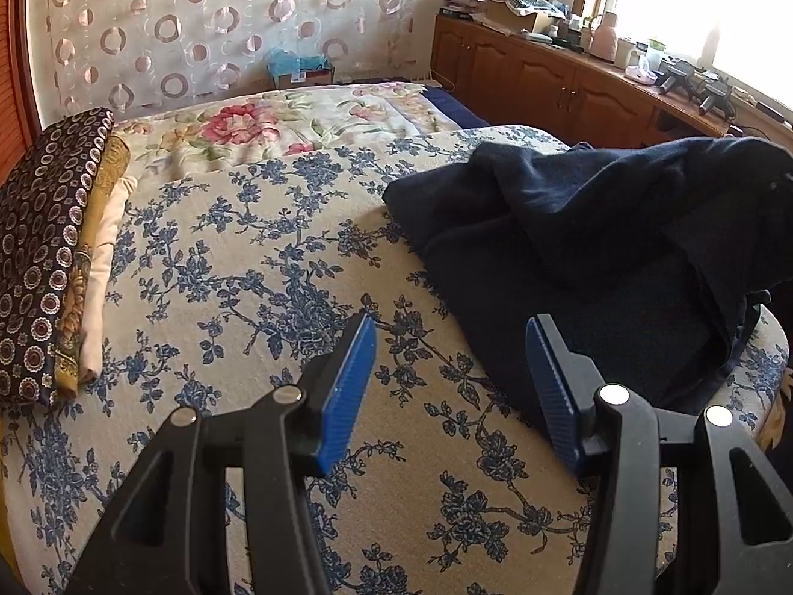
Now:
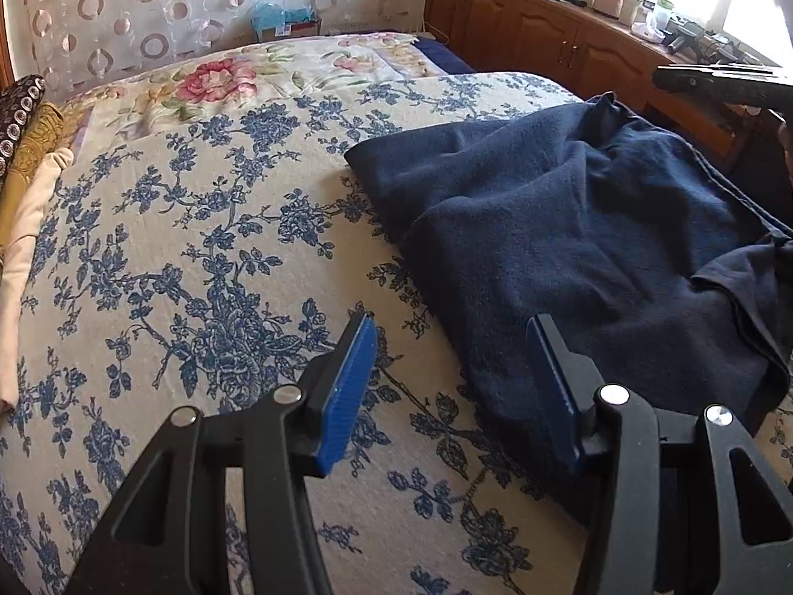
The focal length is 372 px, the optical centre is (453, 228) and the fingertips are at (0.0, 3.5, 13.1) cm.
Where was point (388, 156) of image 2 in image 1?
[416, 196]
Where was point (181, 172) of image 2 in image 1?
[249, 203]
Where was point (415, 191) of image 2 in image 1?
[437, 220]
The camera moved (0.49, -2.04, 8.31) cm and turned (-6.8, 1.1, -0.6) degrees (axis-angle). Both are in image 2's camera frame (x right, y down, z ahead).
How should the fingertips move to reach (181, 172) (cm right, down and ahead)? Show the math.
Match in image 1: (249, 203)
Lens distortion: too large to triangulate
Depth by eye ≈ 21.8 cm
Right of the camera ≈ -20.1 cm
Down from the camera ≈ -4.2 cm
Offset = (right, down, depth) − fingertips = (-20.1, -4.2, 21.8) − (0.0, 3.5, 13.1) = (-20.1, -7.7, 8.7) cm
Between the fingers? no
